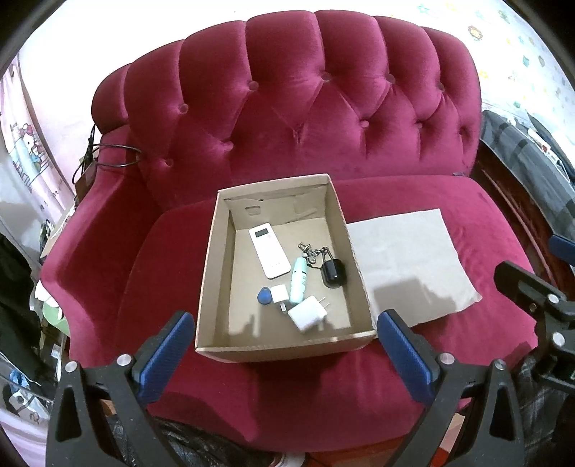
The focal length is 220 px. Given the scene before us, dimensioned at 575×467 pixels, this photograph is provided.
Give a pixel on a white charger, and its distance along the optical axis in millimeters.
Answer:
(308, 313), 330 millimeters

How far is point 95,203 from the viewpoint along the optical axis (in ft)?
1.291

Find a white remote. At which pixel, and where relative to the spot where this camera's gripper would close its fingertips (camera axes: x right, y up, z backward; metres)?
(270,254), offset (-0.023, 0.022, -0.280)

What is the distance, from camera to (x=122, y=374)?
54mm

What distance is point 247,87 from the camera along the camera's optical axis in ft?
1.408

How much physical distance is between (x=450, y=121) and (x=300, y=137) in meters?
0.456

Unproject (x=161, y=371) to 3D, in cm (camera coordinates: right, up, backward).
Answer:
(-4.8, -4.9, -6.9)

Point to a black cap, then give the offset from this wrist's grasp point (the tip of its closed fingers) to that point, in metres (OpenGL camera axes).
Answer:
[333,272], offset (0.085, -0.007, -0.229)

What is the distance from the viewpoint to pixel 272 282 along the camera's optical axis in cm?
40.0

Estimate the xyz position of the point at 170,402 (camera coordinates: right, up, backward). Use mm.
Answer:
(-193, -268, -276)

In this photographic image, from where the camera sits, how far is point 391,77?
0.398 metres

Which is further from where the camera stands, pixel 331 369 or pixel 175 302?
pixel 175 302

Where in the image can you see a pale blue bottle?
(299, 278)

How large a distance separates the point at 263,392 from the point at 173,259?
34.6 cm

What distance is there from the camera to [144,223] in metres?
0.545

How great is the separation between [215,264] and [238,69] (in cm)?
45.9

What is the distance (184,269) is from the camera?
1.466 feet

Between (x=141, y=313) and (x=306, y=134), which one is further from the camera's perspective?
(x=306, y=134)

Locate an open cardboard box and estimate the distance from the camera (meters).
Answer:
(212,273), 0.322 meters

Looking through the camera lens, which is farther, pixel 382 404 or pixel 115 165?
pixel 115 165

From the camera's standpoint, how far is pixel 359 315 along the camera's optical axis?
292 mm

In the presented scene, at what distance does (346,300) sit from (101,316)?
1.663 ft

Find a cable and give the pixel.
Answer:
(120,166)
